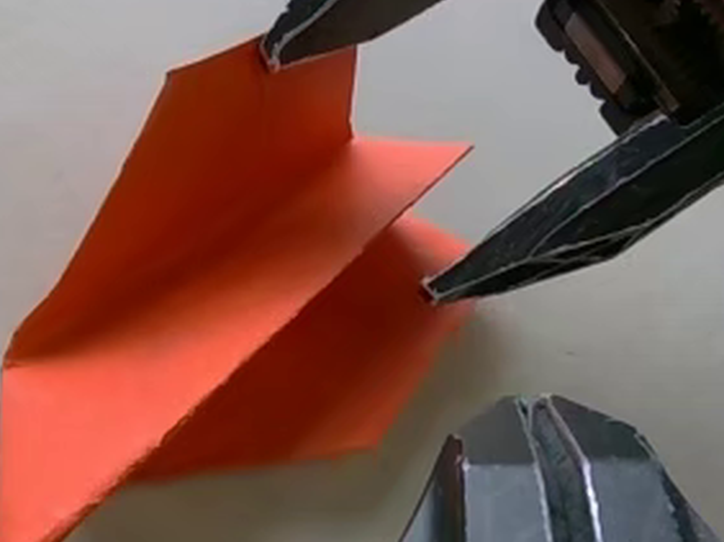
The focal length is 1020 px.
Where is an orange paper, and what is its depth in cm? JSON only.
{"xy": [234, 319], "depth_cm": 19.4}
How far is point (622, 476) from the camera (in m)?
0.07
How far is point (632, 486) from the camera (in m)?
0.07
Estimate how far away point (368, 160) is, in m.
0.25
